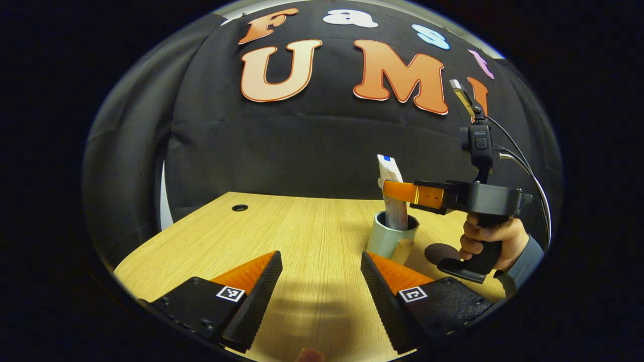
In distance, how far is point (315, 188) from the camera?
602 millimetres

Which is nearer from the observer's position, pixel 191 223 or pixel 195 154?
pixel 191 223

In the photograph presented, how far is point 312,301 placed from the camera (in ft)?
0.608

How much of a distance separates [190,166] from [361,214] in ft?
2.299

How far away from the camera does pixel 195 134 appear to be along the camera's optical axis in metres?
0.474

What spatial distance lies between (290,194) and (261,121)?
0.330m

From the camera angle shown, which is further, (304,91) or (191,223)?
(304,91)

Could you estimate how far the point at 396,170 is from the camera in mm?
244

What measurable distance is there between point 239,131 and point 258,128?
8.0 centimetres

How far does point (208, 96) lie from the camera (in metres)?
0.427

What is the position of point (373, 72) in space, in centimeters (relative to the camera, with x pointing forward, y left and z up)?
(39.7, -17.6, 43.1)

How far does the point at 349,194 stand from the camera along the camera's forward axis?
615 mm

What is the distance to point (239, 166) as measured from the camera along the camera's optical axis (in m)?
0.563

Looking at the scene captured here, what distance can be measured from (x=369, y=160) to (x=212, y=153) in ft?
1.987

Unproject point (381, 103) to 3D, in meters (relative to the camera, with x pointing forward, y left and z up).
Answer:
(0.454, -0.203, 0.314)

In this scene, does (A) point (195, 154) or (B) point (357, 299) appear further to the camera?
(A) point (195, 154)

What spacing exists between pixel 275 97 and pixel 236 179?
38.7cm

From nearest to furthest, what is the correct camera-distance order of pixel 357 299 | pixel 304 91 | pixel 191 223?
pixel 357 299, pixel 191 223, pixel 304 91

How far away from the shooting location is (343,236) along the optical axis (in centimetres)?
38.0

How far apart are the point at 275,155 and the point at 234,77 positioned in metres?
0.411

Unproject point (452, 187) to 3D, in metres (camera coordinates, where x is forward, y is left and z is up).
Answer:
(0.142, -0.153, -0.003)

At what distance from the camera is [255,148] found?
0.535 metres

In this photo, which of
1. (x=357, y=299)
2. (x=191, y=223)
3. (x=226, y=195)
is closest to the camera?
(x=357, y=299)
